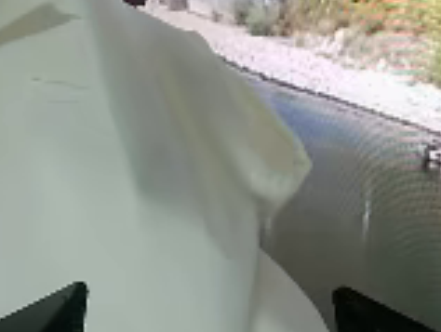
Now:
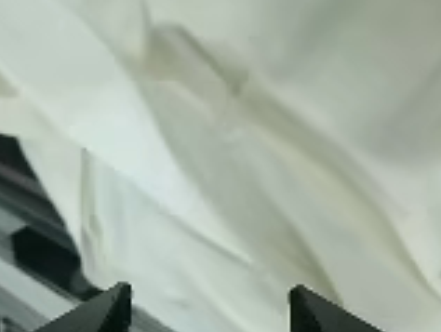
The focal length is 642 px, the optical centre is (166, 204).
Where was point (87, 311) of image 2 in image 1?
on the gripper
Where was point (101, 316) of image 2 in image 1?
on the gripper
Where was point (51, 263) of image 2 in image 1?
out of view
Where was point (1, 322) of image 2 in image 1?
out of view
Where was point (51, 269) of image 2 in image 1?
out of view
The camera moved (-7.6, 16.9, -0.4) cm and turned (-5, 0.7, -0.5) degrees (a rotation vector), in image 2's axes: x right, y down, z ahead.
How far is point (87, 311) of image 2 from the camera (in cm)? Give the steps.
Match in image 1: it moves with the camera, so can't triangulate
Depth ~ 14.5 cm
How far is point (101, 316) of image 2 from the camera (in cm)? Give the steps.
Match in image 1: it moves with the camera, so can't triangulate
Depth ~ 14.1 cm
